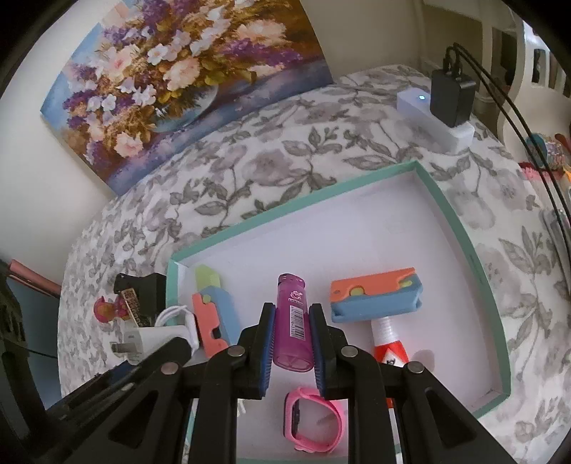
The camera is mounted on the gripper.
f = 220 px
Query: What's the depth to the spot at pixel (x=367, y=170)? Answer in a sentence.
Result: The camera is separated from the spot at pixel (x=367, y=170) by 21.9 cm.
Query: How far away from the viewer does the spot at pixel (x=318, y=278) sit? Answer in a sentence.
Result: The spot at pixel (x=318, y=278) lies at roughly 19.2 cm from the camera.
Query: How far is the spot at pixel (x=360, y=122) from the spot at pixel (x=369, y=245)? Answer in a sentence.
Result: Measured in 3D, the distance from the spot at pixel (x=360, y=122) to the spot at pixel (x=369, y=245) is 18.2 cm.
Query: How far off is the spot at pixel (x=288, y=340) from whoever took this picture? Answer in a sentence.
Result: From the lens, the spot at pixel (x=288, y=340) is about 9.9 cm away.
